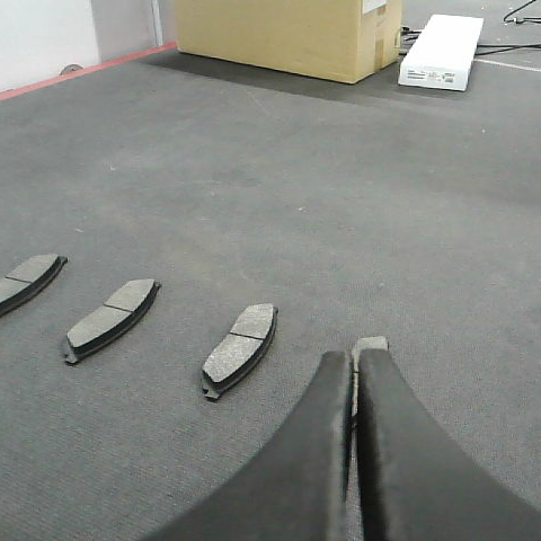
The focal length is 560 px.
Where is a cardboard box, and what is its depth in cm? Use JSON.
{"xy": [338, 40], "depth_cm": 111.3}
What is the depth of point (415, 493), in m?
0.068
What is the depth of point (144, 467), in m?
0.381
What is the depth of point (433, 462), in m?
0.076
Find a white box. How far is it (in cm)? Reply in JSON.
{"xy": [438, 61], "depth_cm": 115.4}
